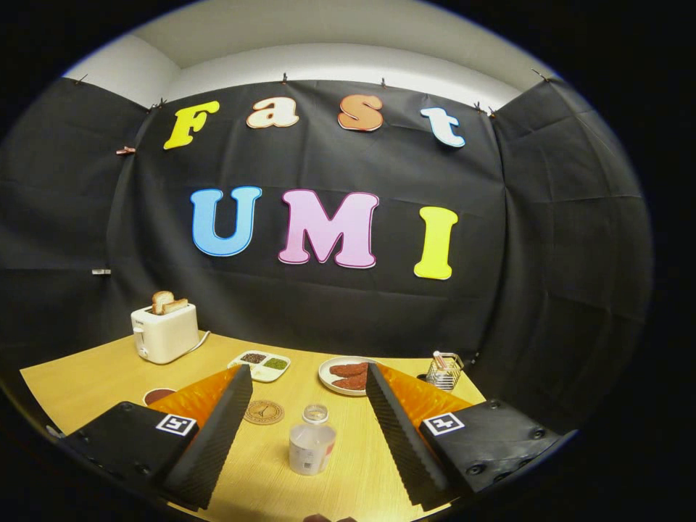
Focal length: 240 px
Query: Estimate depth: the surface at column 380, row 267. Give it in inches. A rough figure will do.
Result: About 33 in.
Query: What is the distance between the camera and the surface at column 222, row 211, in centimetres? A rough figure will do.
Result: About 81 cm.
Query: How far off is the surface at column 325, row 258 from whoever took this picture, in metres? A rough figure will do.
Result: About 0.83 m.
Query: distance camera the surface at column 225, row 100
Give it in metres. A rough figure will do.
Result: About 0.82 m.
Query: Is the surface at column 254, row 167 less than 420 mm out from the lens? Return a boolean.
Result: False
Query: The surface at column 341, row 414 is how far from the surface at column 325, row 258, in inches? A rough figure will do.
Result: About 23 in.
